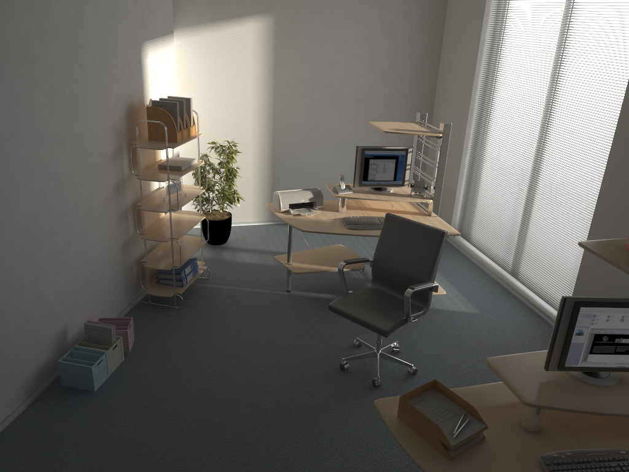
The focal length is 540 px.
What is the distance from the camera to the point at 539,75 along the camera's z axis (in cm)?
494

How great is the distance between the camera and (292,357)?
13.2ft

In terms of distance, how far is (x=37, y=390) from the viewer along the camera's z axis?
352 cm

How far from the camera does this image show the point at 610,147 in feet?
13.3

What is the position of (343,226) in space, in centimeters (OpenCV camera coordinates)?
(24, -8, 455)

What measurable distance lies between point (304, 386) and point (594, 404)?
6.30ft

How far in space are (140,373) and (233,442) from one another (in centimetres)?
94

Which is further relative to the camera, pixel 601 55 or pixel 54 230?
pixel 601 55

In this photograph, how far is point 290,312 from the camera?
183 inches

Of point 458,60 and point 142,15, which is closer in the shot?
point 142,15

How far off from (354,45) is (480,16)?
1.33 m

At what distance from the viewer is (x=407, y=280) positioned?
3.84m

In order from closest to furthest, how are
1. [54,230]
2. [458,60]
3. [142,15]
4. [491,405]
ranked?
[491,405]
[54,230]
[142,15]
[458,60]

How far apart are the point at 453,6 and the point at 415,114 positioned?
1.23 m

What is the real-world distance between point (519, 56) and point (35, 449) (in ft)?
16.1

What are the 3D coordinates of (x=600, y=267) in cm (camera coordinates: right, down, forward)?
(216, 24, 411)

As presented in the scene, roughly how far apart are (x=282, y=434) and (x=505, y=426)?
4.67 feet

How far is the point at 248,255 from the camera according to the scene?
5.67 m

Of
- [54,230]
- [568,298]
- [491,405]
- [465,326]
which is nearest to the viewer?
[568,298]

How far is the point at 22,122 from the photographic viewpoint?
311cm

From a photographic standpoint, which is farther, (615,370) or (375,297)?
(375,297)

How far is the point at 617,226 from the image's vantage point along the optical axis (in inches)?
155

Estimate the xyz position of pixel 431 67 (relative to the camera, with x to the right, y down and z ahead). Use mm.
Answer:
(1356, -1954, 6313)
